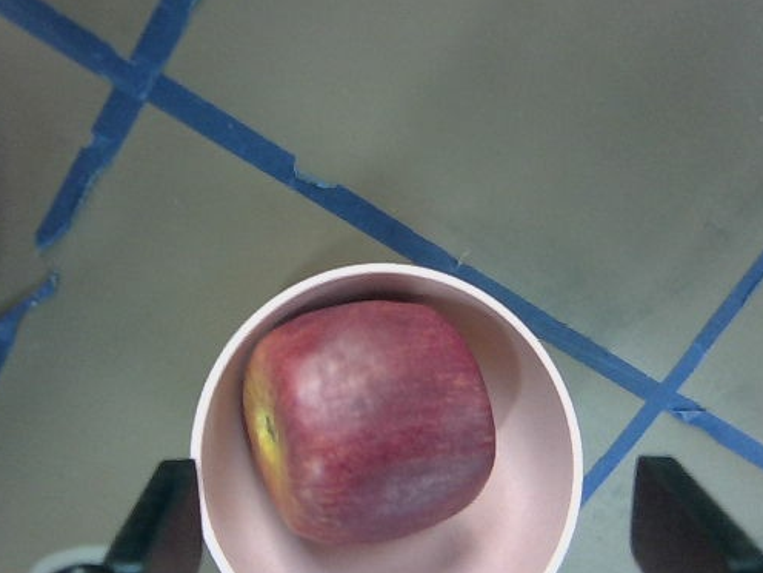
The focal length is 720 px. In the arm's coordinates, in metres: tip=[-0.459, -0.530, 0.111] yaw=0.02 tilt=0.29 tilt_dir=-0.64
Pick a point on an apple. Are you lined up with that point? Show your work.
Apple: pixel (368, 415)
Going straight down, the gripper lands at: (365, 376)
Error right in the image: about 0.000 m
Error up in the image: about -0.010 m
Image right, in the arm's axes = (cos(yaw), sin(yaw)) = (cos(0.02), sin(0.02)) = (1.000, 0.020)
Image up, in the arm's axes = (-sin(yaw), cos(yaw)) = (-0.020, 1.000)
Move = error right * image right + error up * image up = 0.000 * (1.000, 0.020) + (-0.010) * (-0.020, 1.000) = (0.000, -0.010) m
Goal = tip + move = (-0.459, -0.530) + (0.000, -0.010) = (-0.459, -0.540) m
Distance to move = sqrt(0.000^2 + (-0.010)^2) = 0.010 m
Lined up (within 0.02 m)? 0.010 < 0.02, so yes
